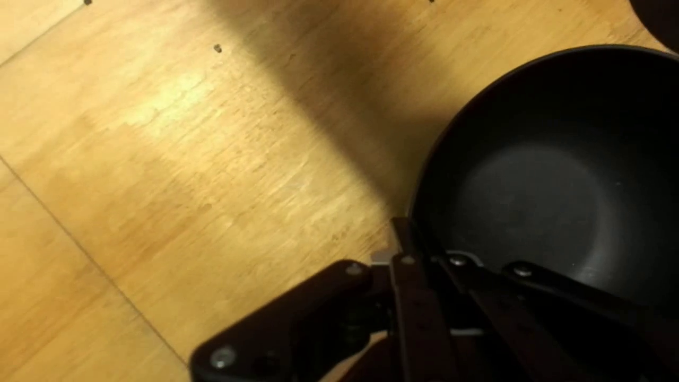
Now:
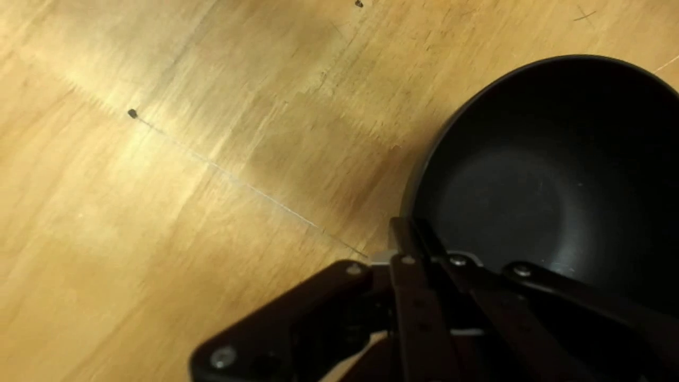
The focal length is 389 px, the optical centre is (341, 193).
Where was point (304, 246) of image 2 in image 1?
[76, 282]
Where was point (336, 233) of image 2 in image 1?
[114, 277]
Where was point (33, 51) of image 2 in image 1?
out of view
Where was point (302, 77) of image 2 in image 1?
[134, 107]
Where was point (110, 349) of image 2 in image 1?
out of view
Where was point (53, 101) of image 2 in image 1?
out of view
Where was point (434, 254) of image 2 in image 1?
on the gripper
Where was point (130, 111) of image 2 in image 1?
out of view
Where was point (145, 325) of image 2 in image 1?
out of view
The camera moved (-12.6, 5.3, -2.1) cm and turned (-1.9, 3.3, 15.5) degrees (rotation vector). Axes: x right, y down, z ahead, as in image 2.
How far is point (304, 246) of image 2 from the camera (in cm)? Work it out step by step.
Match in image 1: (76, 282)
Lens distortion: small
Corrected for the turn = (76, 282) rotated by (1.9, -3.3, -15.5) degrees = (78, 344)
Disparity in x = 78 - 304 = -226 px
Pixels from centre = 78 - 341 = -263 px
Depth = (focal length × move right - pixels from centre × move ahead) / disparity = (389 × (-12.6) - (-263) × (-2.1)) / (-226) = (-4901.4 - 552.3) / (-226) = -5453.7 / (-226) = 24.1 cm
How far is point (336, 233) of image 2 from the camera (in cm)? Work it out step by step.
Match in image 1: (114, 277)
Lens distortion: small
Corrected for the turn = (114, 277) rotated by (1.9, -3.3, -15.5) degrees = (116, 328)
Disparity in x = 116 - 336 = -220 px
Pixels from centre = 116 - 341 = -225 px
Depth = (focal length × move right - pixels from centre × move ahead) / disparity = (389 × (-12.6) - (-225) × (-2.1)) / (-220) = (-4901.4 - 472.5) / (-220) = -5373.9 / (-220) = 24.4 cm
